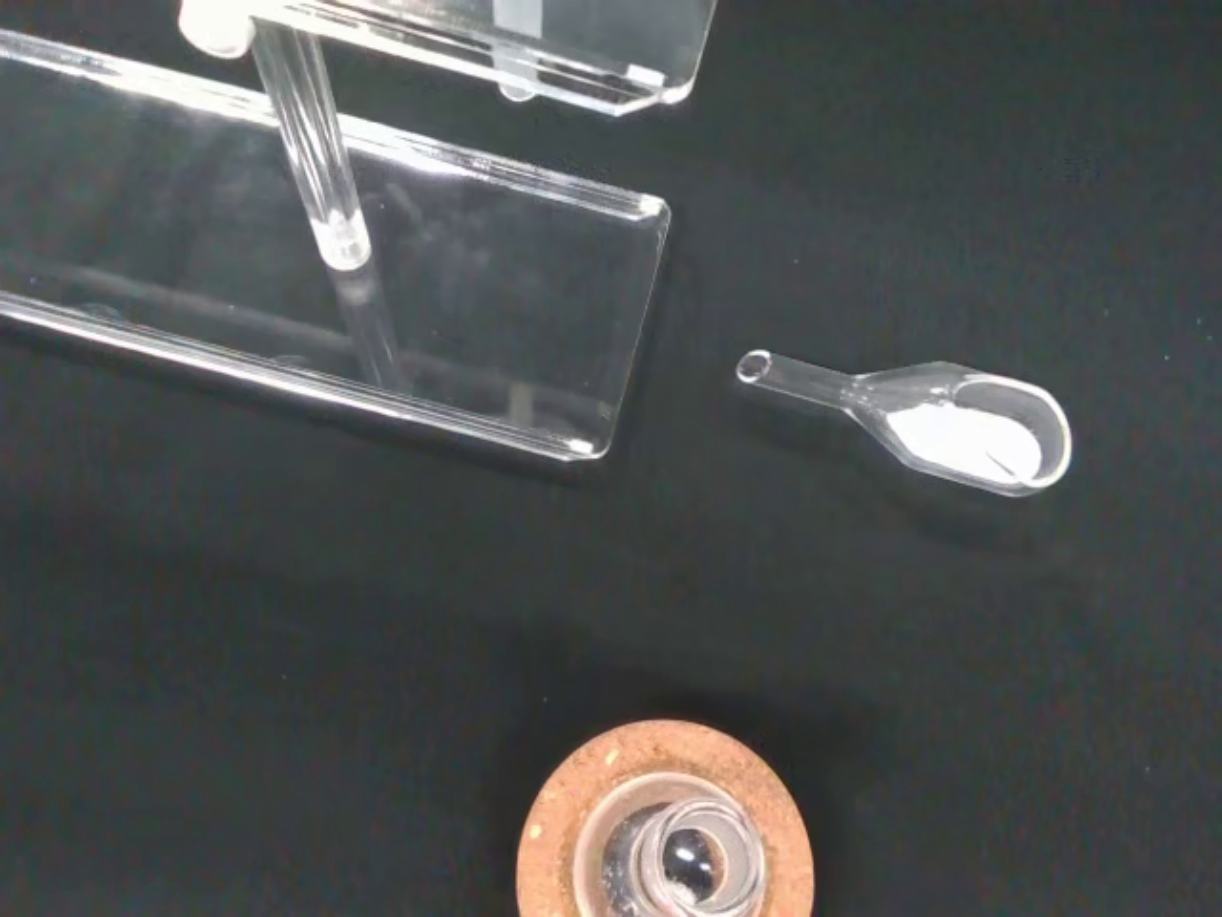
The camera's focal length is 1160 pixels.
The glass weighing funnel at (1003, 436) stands 2.4 cm high.
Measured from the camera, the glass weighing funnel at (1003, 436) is 37.3 cm away.
